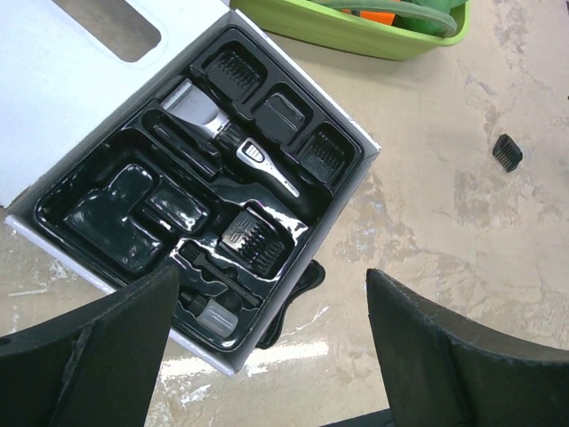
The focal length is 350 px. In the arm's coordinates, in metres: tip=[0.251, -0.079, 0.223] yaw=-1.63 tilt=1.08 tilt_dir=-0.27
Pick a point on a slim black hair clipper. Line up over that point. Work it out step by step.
Slim black hair clipper: at (227, 142)
Where the gripper would land: (208, 279)
Gap right in the image ~ 0.012 m
Gap up in the image ~ 0.125 m
Image right, in the arm's axes = (cos(yaw), sin(yaw)) = (cos(-1.63), sin(-1.63)) = (-0.059, -0.998)
Image up, in the arm's axes = (-sin(yaw), cos(yaw)) = (0.998, -0.059)
Move = gap right * image right + gap up * image up = 0.012 * (-0.059, -0.998) + 0.125 * (0.998, -0.059) = (0.124, -0.019) m
Target = tip + move = (0.251, -0.079) + (0.124, -0.019) = (0.375, -0.098) m
Length of the move = sqrt(0.124**2 + (-0.019)**2) = 0.125 m
Lined up already (within 0.02 m)? 0.125 >= 0.02, so no
